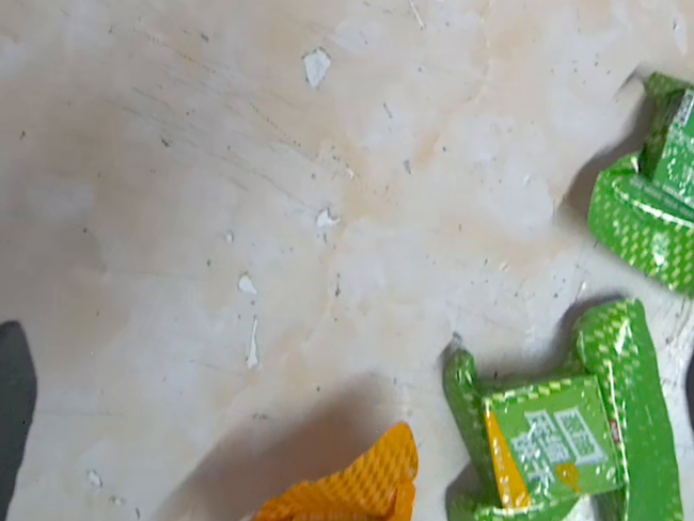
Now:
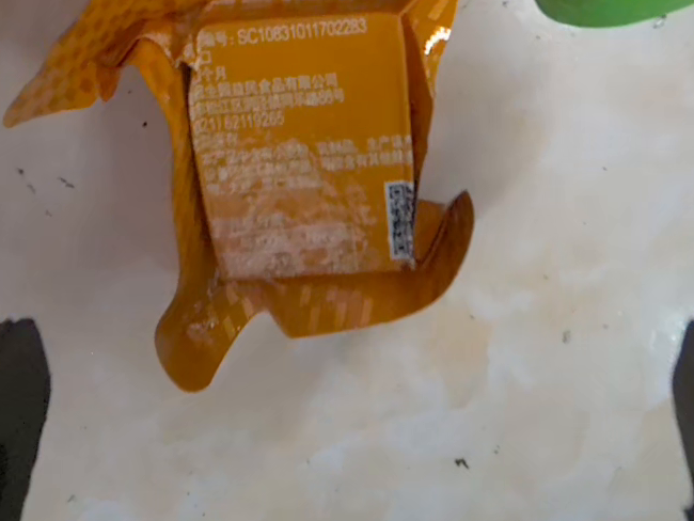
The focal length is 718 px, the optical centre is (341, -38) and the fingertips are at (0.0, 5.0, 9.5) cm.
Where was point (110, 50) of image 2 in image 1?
out of view
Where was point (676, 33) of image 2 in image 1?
out of view
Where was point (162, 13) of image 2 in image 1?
[275, 519]
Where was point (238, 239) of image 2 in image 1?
out of view
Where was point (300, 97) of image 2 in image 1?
out of view
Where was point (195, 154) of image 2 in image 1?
out of view
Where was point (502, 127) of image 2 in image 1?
out of view
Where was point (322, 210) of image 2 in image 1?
out of view
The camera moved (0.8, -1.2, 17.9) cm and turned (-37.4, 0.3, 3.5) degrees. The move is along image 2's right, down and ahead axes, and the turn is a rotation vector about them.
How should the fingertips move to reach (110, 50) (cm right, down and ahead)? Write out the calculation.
Match in image 1: out of view, so can't triangulate
Depth by eye: about 10.5 cm
Right of the camera = (x - centre x) * depth / focal length = (110 - 341) * 10.5 / 718 = -3.4 cm
Down from the camera = (y - centre y) * depth / focal length = (50 - (-38)) * 10.5 / 718 = 1.3 cm
From the fingertips = (right, down, depth) - fingertips = (-3.4, 1.3, 10.5) - (0.0, 5.0, 9.5) = (-3.4, -3.7, 1.0) cm
Between the fingers? no
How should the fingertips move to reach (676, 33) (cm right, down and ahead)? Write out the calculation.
Match in image 1: out of view, so can't triangulate
Depth by eye: about 12.5 cm
Right of the camera = (x - centre x) * depth / focal length = (676 - 341) * 12.5 / 718 = 5.8 cm
Down from the camera = (y - centre y) * depth / focal length = (33 - (-38)) * 12.5 / 718 = 1.2 cm
From the fingertips = (right, down, depth) - fingertips = (5.8, 1.2, 12.5) - (0.0, 5.0, 9.5) = (5.8, -3.8, 3.0) cm
Between the fingers? no
